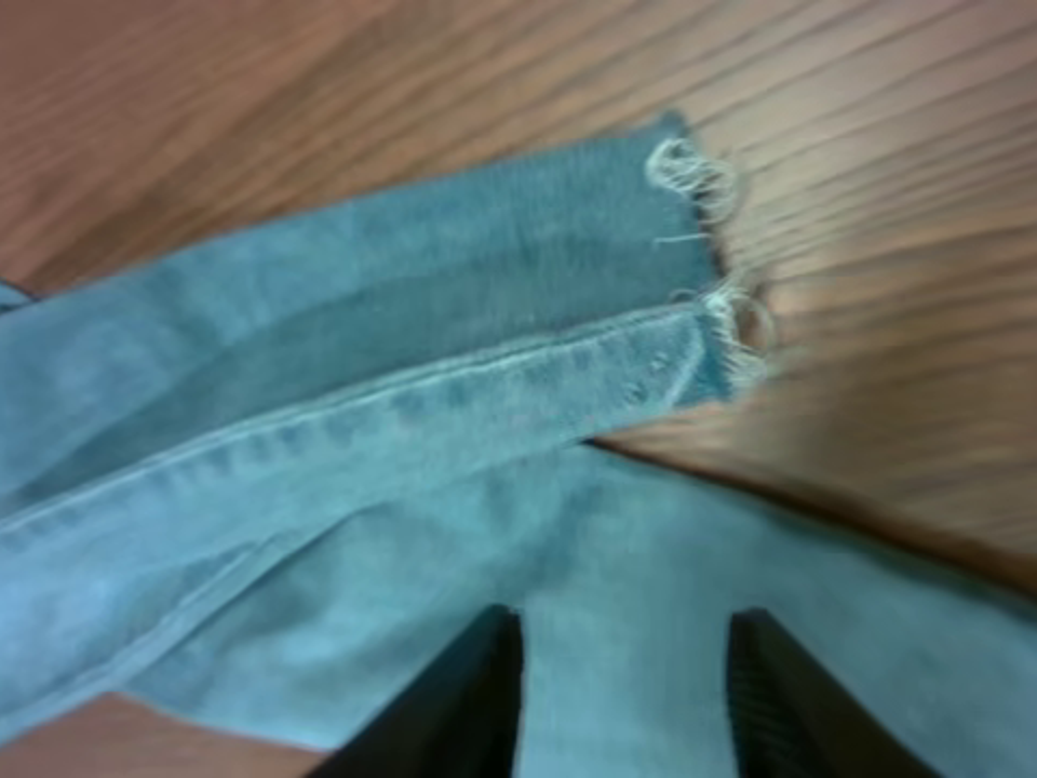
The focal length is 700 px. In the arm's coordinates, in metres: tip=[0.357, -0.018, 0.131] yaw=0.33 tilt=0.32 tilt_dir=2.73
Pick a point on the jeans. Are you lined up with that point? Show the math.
Jeans: at (266, 463)
Going straight down, the gripper lands at: (727, 407)
Offset right in the picture: about -0.177 m
Offset up in the picture: about -0.033 m
Picture right, in the arm's axes = (cos(yaw), sin(yaw)) = (cos(0.33), sin(0.33)) = (0.946, 0.324)
Picture up, in the arm's axes = (-sin(yaw), cos(yaw)) = (-0.324, 0.946)
Move = offset right * picture right + offset up * picture up = -0.177 * (0.946, 0.324) + (-0.033) * (-0.324, 0.946) = (-0.157, -0.089) m
Goal = tip + move = (0.357, -0.018) + (-0.157, -0.089) = (0.200, -0.107) m
Length of the move = sqrt((-0.157)^2 + (-0.089)^2) = 0.180 m
Lined up (within 0.02 m)? 0.180 >= 0.02, so no
